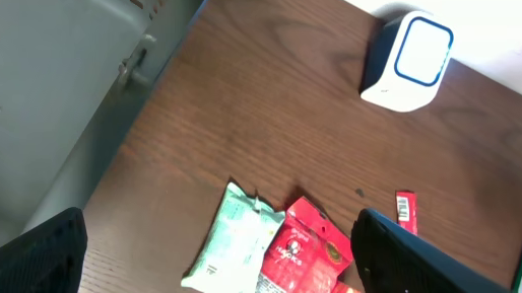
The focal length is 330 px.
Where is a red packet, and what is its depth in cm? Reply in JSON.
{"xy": [407, 200], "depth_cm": 48.4}
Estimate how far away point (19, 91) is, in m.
0.37
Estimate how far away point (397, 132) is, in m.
0.50
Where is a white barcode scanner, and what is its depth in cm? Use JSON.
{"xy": [409, 55], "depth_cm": 44.4}
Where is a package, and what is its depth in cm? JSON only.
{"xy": [224, 272], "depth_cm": 38.0}
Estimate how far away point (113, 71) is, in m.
0.40
